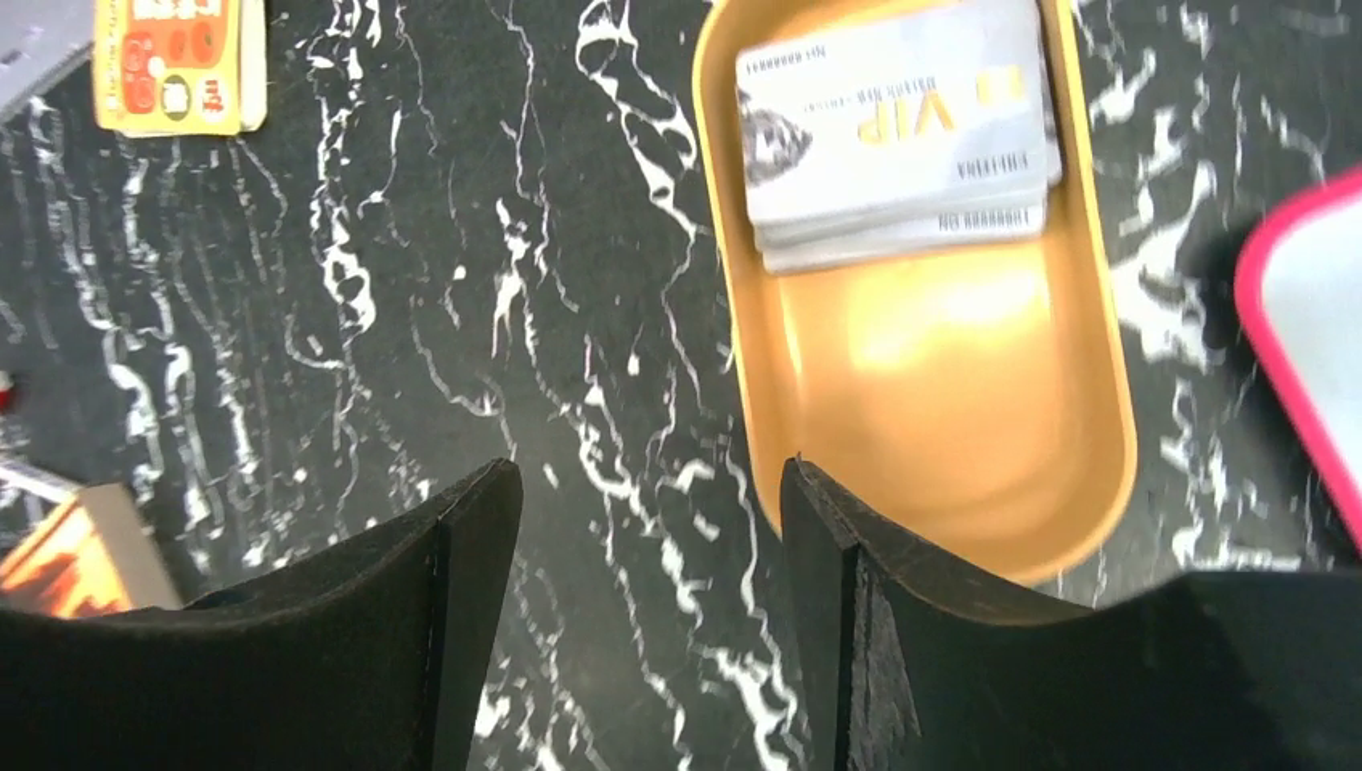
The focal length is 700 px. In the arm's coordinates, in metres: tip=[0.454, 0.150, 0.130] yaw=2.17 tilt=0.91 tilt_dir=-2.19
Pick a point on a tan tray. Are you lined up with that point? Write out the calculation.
Tan tray: pixel (933, 365)
Where the gripper would land if it went straight down: (746, 441)
Gap right in the picture ≈ 0.052 m
Gap up in the picture ≈ 0.023 m
Picture right, in the arm's axes = (cos(yaw), sin(yaw)) = (cos(2.17), sin(2.17)) = (-0.564, 0.826)
Picture up, in the arm's axes = (-sin(yaw), cos(yaw)) = (-0.826, -0.564)
Move = gap right × picture right + gap up × picture up = 0.052 × (-0.564, 0.826) + 0.023 × (-0.826, -0.564) = (-0.048, 0.030) m
New position = tip + move = (0.454, 0.150) + (-0.048, 0.030) = (0.406, 0.180) m
Distance to move = √((-0.048)² + 0.030²) = 0.057 m
Lined up (within 0.02 m)? 0.057 ≥ 0.02, so no
